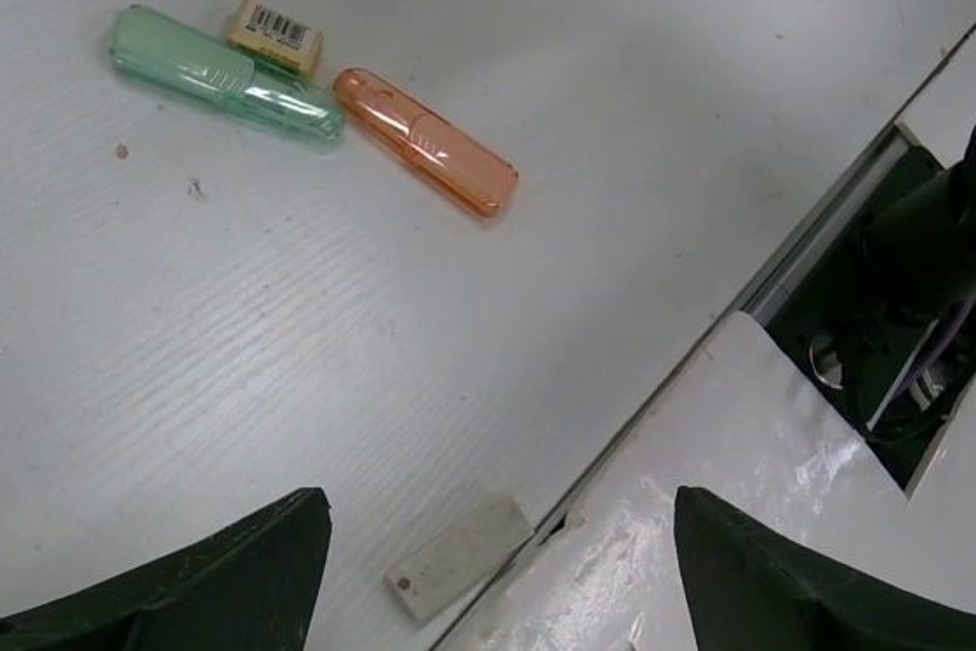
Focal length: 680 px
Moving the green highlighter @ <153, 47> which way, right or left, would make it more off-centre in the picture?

left

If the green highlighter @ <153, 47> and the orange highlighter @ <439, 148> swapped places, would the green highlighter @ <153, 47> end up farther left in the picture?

no

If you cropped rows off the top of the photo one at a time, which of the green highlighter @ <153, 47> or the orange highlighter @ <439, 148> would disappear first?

the green highlighter

